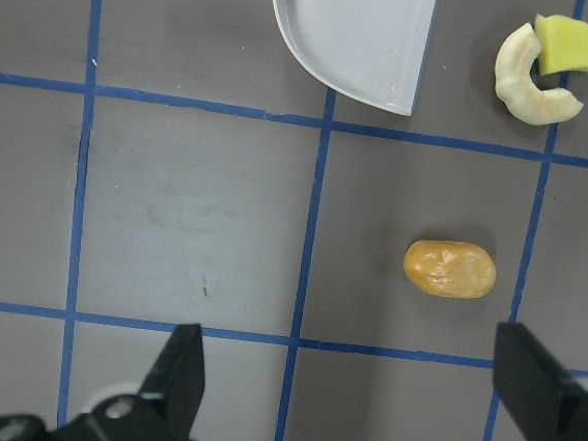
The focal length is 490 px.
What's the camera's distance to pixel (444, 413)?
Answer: 54.4 cm.
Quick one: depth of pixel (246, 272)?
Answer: 51.7 cm.
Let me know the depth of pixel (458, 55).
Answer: 48.8 cm.
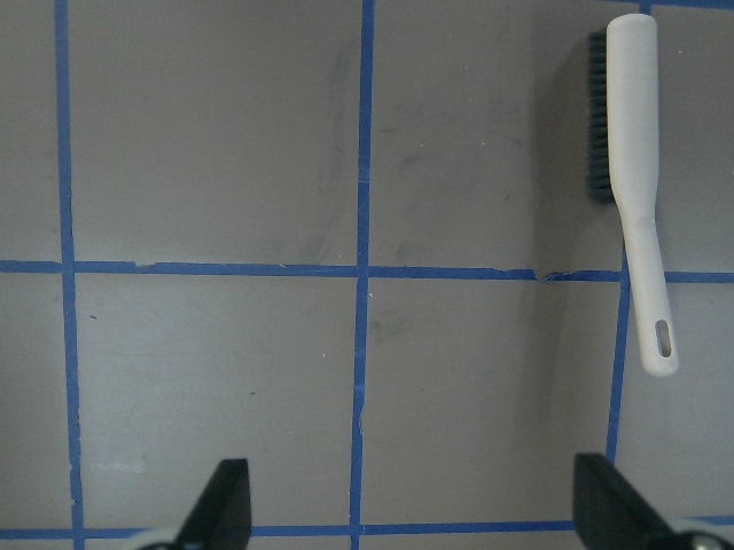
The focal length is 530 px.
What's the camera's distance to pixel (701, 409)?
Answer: 49.8 cm.
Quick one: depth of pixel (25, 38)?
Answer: 41.3 cm.
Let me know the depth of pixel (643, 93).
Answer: 40.4 cm.
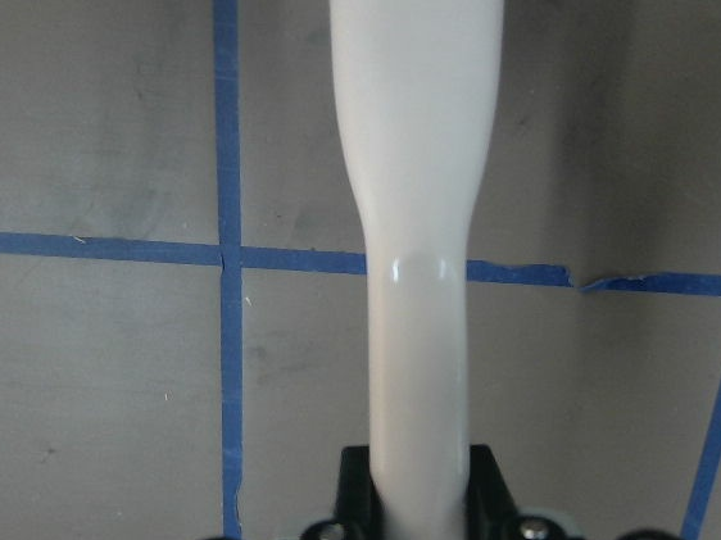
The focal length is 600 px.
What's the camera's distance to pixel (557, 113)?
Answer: 24.5 cm.
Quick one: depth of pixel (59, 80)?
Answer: 24.9 cm.
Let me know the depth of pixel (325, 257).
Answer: 26.7 cm.
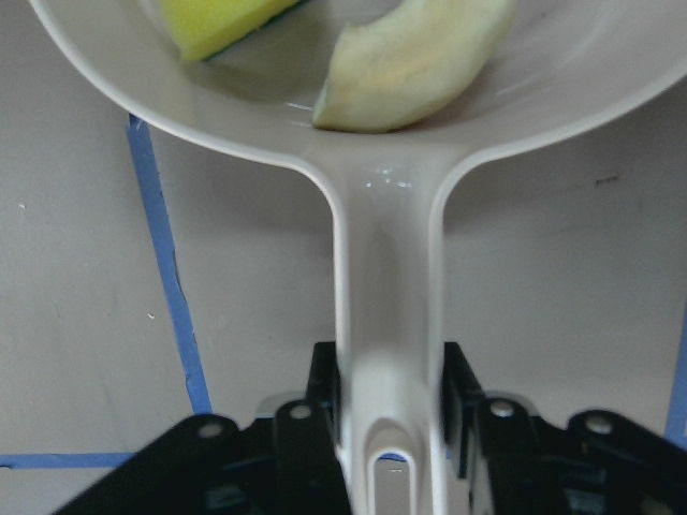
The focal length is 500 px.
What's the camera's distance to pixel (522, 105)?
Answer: 17.6 cm.
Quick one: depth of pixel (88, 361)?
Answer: 25.4 cm.
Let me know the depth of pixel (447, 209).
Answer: 21.5 cm.
